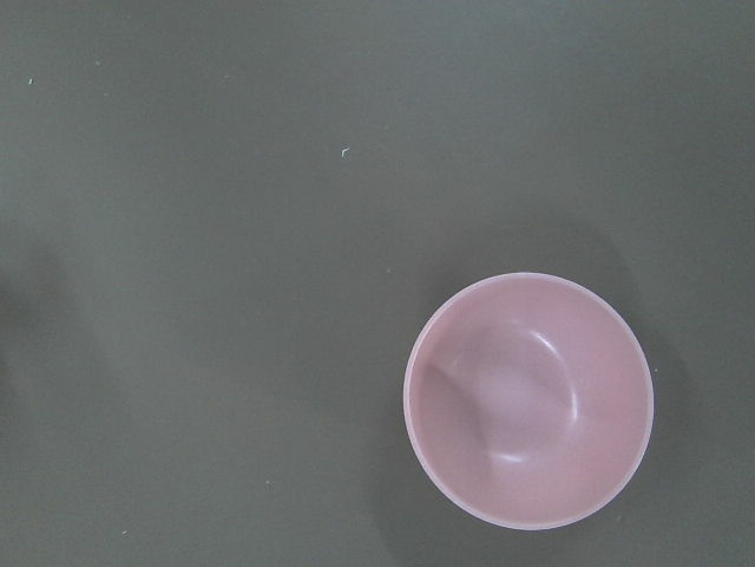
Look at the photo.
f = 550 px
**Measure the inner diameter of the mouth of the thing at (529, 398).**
0.131 m

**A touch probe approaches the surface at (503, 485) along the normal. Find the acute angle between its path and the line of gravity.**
57 deg

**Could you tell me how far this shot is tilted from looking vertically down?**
8 deg

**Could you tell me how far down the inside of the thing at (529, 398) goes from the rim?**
0.044 m

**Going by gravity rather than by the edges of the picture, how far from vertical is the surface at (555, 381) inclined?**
81 deg

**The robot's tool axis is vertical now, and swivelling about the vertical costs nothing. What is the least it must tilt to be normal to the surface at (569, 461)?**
58 deg

